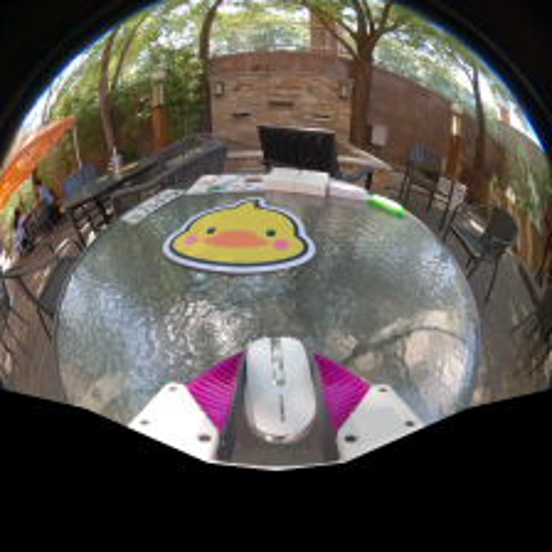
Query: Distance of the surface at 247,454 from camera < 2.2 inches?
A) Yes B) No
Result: B
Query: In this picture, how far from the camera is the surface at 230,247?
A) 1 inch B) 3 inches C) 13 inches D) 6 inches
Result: C
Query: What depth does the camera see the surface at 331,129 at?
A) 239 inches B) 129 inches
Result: B
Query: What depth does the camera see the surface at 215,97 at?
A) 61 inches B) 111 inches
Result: B
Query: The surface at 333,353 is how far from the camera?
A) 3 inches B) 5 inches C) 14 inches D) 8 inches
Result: D
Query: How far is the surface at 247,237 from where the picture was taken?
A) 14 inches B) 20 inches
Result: A
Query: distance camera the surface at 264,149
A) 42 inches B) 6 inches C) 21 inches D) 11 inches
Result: A
